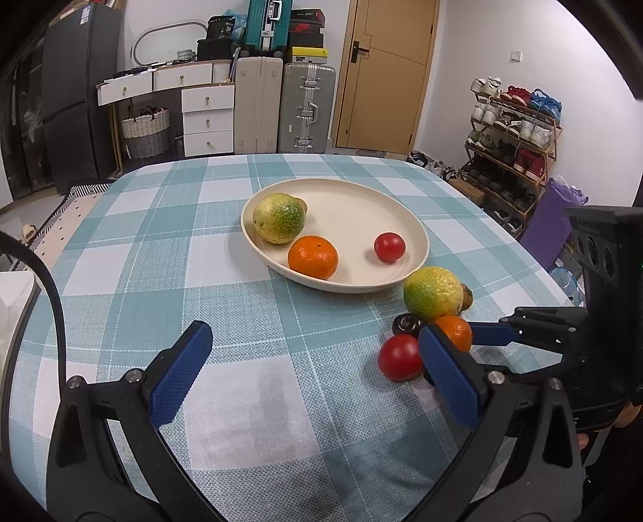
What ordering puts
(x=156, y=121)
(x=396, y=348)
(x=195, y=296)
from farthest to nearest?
(x=156, y=121) → (x=195, y=296) → (x=396, y=348)

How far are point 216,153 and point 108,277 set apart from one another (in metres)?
1.85

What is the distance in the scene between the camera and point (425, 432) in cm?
13.6

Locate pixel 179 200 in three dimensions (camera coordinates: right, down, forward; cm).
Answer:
(-21.7, -8.2, 34.9)

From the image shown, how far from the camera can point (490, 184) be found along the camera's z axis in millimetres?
1566

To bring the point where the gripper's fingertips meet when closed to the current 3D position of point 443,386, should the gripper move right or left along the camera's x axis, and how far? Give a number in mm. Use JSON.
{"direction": "right", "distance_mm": 49}

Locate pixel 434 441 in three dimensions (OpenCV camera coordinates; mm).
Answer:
(91, 145, 129)

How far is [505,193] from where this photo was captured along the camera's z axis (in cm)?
144.9

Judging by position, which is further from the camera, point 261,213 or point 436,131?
point 436,131

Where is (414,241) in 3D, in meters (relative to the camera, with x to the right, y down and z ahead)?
(0.129, -0.012, 0.300)

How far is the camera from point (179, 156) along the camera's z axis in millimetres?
1695

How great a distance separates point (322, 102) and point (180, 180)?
1655 mm

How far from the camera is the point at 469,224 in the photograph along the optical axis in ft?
1.35

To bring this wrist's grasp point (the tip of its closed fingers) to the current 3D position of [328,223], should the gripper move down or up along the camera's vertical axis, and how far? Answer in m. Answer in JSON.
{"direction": "up", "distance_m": 0.072}

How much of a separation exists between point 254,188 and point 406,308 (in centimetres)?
30.7

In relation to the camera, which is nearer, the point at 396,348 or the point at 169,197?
the point at 396,348

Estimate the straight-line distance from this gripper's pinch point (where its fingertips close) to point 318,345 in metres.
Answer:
0.08

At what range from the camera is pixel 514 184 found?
4.762 ft

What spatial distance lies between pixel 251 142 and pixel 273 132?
18.7 centimetres

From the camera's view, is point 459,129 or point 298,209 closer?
point 298,209

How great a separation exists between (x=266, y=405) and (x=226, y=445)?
0.04 meters

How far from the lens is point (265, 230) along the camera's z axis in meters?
0.26

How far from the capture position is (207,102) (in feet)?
4.79

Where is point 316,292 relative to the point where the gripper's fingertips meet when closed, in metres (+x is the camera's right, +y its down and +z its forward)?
(0.002, 0.006, 0.111)

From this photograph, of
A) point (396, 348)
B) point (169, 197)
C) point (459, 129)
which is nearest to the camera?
point (396, 348)

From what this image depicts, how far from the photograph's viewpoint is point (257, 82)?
1462 mm

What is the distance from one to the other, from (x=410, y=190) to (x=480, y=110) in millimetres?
1805
